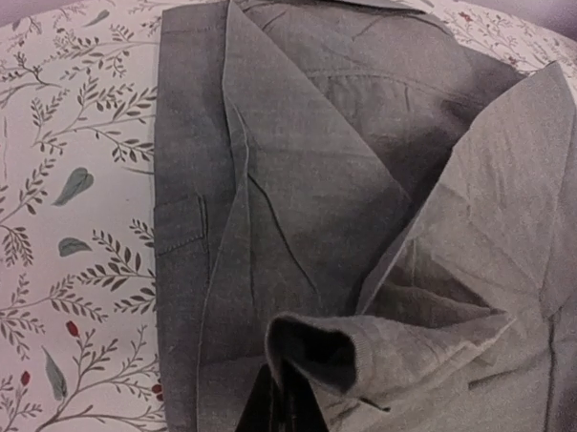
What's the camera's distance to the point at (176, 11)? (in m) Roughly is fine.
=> Looks like 0.23 m.
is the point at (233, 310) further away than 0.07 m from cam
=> Yes.
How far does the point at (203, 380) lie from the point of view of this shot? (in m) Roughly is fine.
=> 0.14 m or so.
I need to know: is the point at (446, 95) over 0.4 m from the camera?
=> No.
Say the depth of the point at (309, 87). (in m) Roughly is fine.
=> 0.19 m, roughly.
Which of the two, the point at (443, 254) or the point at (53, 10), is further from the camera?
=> I'd go with the point at (53, 10).
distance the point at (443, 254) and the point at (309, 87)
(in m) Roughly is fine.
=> Around 0.13 m, point to point.
